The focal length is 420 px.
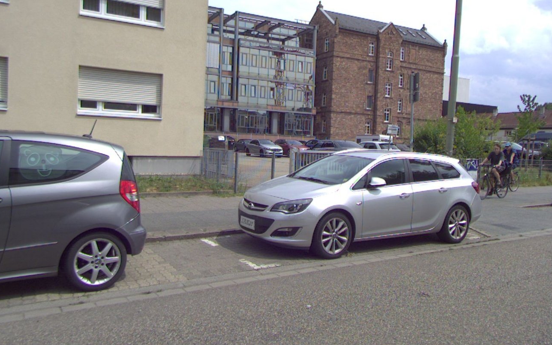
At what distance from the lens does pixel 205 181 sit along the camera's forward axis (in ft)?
40.9

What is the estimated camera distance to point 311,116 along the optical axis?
213 feet

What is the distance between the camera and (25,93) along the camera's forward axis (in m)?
11.2

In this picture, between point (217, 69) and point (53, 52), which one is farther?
point (217, 69)

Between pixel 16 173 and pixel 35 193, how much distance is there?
269mm

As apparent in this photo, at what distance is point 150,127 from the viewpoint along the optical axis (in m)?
13.0

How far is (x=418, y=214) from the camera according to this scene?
7025 millimetres

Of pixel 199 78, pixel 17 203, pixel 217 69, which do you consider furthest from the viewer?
pixel 217 69

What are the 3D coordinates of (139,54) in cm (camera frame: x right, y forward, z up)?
(-419, 1268, 350)

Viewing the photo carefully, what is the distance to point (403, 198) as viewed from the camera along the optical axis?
21.9ft

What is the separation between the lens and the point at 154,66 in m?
12.9

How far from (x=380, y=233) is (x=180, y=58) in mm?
9329

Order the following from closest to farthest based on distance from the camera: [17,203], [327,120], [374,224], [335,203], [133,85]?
1. [17,203]
2. [335,203]
3. [374,224]
4. [133,85]
5. [327,120]

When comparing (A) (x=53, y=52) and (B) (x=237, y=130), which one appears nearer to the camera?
(A) (x=53, y=52)

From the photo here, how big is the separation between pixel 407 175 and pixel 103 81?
31.2 feet

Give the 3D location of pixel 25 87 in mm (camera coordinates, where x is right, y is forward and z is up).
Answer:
(-6897, 11236, 2252)

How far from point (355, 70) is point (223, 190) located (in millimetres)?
55183

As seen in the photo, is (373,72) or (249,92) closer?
(249,92)

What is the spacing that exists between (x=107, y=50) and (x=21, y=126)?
315 cm

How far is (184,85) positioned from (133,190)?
30.6ft

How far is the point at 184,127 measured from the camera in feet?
44.6

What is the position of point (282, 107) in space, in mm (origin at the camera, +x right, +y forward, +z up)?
(847, 56880, 8496)

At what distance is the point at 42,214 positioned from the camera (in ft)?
13.1
